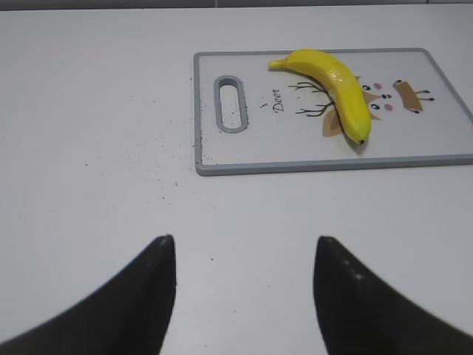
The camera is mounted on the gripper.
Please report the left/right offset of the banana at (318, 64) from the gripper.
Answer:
Maybe 4 in right.
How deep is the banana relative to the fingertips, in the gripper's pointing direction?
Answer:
16 in from the fingertips.
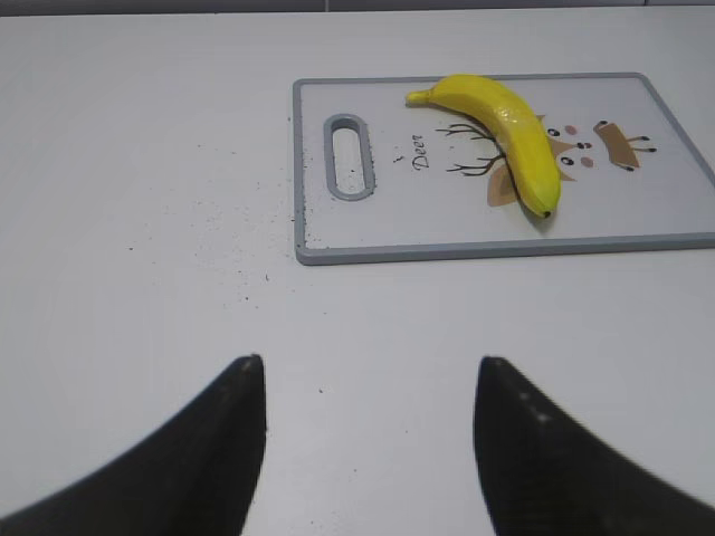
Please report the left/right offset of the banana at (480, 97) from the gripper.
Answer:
Maybe 4 in right.
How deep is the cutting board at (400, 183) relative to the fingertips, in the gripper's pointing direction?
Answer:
14 in from the fingertips.
